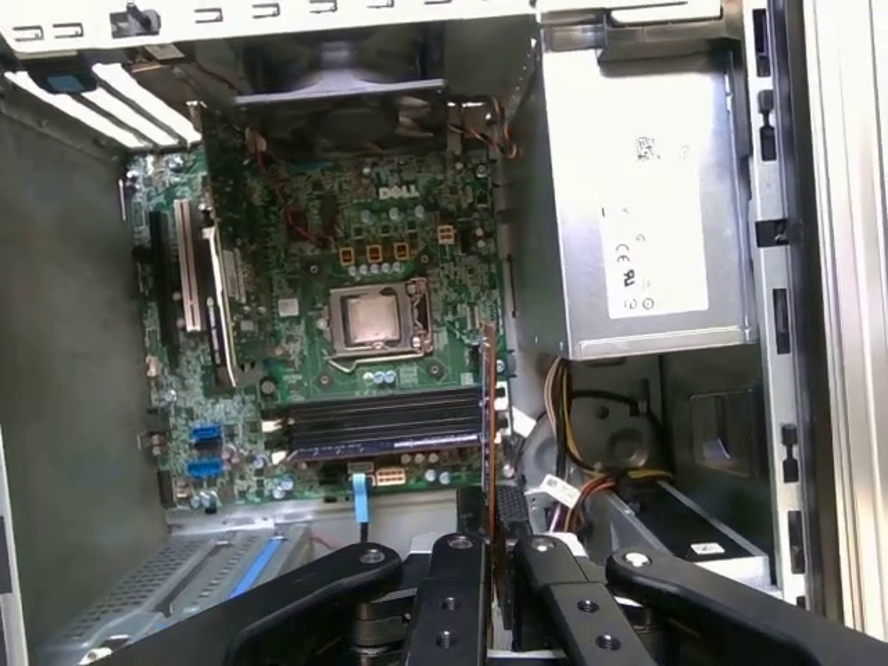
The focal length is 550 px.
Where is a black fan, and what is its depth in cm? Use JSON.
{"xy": [347, 93], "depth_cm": 22.6}
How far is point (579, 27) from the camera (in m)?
0.223
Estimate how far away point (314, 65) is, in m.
0.227
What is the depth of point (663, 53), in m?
0.224
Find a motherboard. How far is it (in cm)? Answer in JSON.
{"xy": [319, 297], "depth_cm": 37.1}
